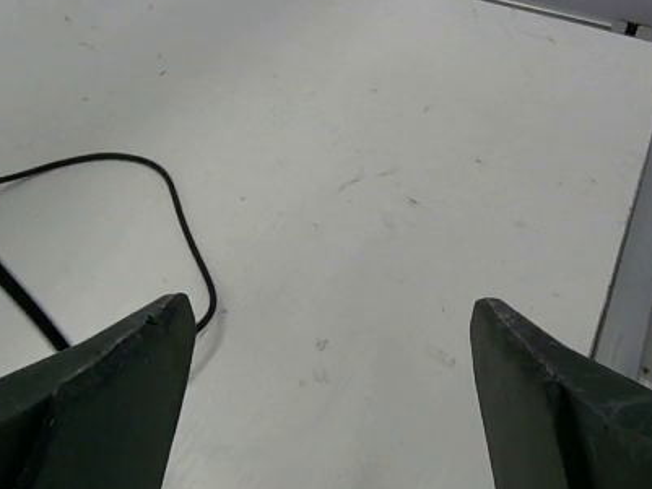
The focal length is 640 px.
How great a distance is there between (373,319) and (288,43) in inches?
9.45

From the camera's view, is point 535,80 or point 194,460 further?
point 535,80

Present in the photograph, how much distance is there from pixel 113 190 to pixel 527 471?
11.59 inches

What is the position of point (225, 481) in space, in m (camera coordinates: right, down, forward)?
(-0.037, 0.089, 0.240)

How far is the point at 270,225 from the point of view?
0.329 metres

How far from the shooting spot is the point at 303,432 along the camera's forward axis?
253mm

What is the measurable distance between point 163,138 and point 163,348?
0.266m

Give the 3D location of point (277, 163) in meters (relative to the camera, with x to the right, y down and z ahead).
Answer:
(-0.027, -0.046, 0.360)

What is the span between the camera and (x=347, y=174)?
35.3 cm

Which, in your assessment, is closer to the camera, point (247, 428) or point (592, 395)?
point (592, 395)

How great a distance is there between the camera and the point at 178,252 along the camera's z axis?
31.8 centimetres

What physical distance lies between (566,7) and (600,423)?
0.521m

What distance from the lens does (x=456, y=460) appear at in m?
0.243

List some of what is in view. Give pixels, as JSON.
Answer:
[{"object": "thin dark cable", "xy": [90, 158]}]

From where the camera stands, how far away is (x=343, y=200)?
1.115ft

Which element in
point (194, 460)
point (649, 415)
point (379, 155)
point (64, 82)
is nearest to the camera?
point (649, 415)

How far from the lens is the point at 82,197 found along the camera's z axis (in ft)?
1.133

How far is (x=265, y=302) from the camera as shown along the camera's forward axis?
0.296 m
